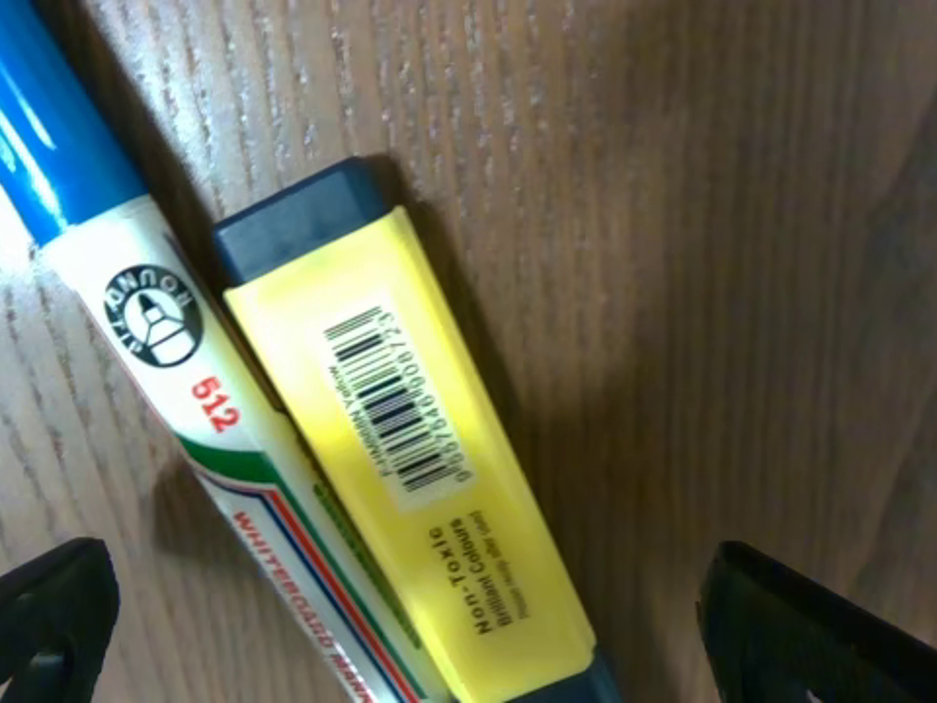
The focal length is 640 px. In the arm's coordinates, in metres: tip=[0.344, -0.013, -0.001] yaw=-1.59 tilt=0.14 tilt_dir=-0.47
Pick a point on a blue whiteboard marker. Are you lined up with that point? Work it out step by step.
Blue whiteboard marker: pixel (147, 334)
Spot straight below the gripper: (396, 576)
Offset right in the image: about -0.033 m
Offset up in the image: about 0.038 m
Image right, in the arm's axes = (cos(yaw), sin(yaw)) = (cos(-1.59), sin(-1.59)) = (-0.019, -1.000)
Image up, in the arm's axes = (-sin(yaw), cos(yaw)) = (1.000, -0.019)
Move = offset right * image right + offset up * image up = -0.033 * (-0.019, -1.000) + 0.038 * (1.000, -0.019) = (0.039, 0.032) m
Goal = tip + move = (0.344, -0.013) + (0.039, 0.032) = (0.383, 0.019) m
Distance to move = sqrt(0.039^2 + 0.032^2) = 0.050 m
Lined up (within 0.02 m)? 0.050 >= 0.02, so no
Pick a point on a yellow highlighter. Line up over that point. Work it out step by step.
Yellow highlighter: pixel (401, 430)
Spot straight below the gripper: (396, 576)
Offset right in the image: about 0.001 m
Offset up in the image: about 0.025 m
Image right, in the arm's axes = (cos(yaw), sin(yaw)) = (cos(-1.59), sin(-1.59)) = (-0.019, -1.000)
Image up, in the arm's axes = (-sin(yaw), cos(yaw)) = (1.000, -0.019)
Move = offset right * image right + offset up * image up = 0.001 * (-0.019, -1.000) + 0.025 * (1.000, -0.019) = (0.025, -0.001) m
Goal = tip + move = (0.344, -0.013) + (0.025, -0.001) = (0.369, -0.014) m
Distance to move = sqrt(0.025^2 + (-0.001)^2) = 0.025 m
Lined up before the move (within 0.02 m)? 0.025 >= 0.02, so no
